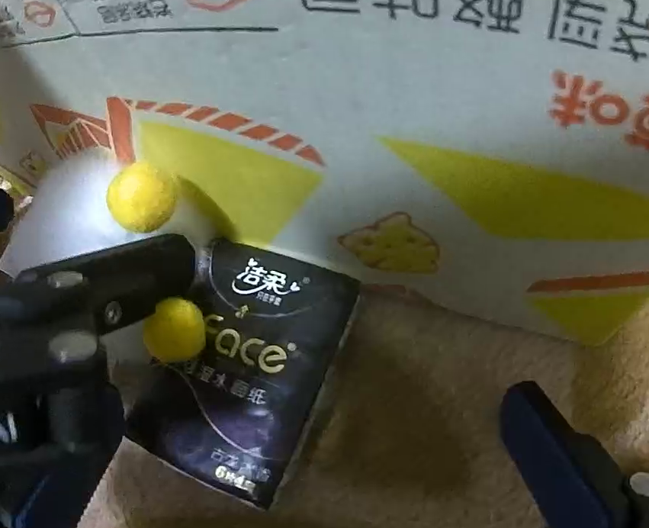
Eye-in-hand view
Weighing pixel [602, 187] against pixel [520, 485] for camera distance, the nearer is pixel [602, 187].
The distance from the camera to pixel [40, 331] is 6.7 cm.
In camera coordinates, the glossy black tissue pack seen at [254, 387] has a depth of 11.2 cm.
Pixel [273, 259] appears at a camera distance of 12.7 cm.
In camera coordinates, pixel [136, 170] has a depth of 10.0 cm.
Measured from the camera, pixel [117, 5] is 6.1 cm away.
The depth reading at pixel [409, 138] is 7.0 cm.
